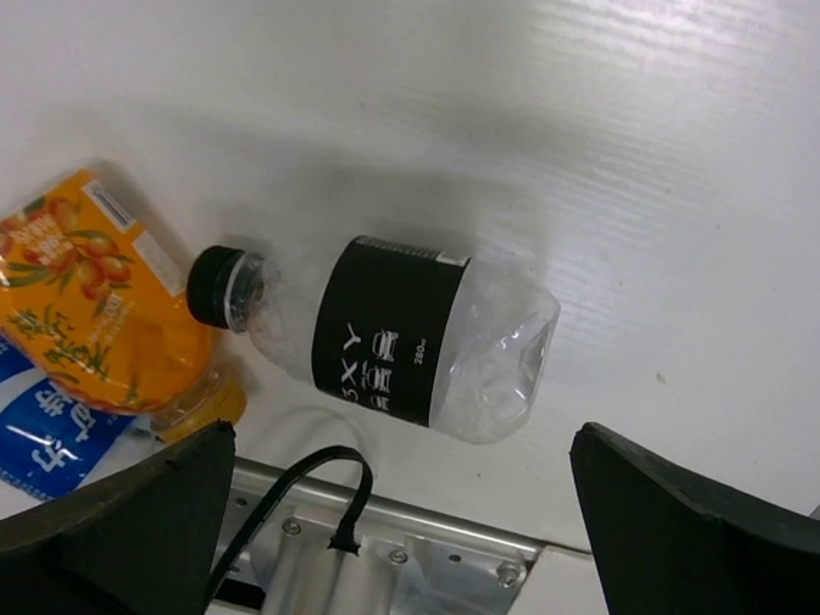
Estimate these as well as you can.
* **viewer distance to the blue label at (x=48, y=440) (inches):** 9
* **side shift to align with the blue label at (x=48, y=440) (inches; positive means right):** -6
